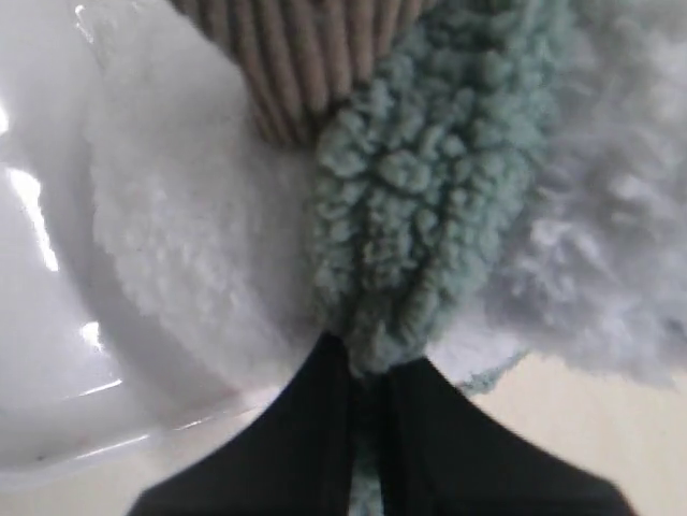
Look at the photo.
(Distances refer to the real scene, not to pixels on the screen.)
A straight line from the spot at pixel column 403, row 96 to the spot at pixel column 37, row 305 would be 13cm long.
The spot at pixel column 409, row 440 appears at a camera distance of 7cm.
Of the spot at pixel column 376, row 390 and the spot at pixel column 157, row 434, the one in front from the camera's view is the spot at pixel column 376, row 390.
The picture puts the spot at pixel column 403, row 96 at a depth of 9cm.
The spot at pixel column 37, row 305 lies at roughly 16cm from the camera.
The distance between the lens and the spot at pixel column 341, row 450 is 7cm.
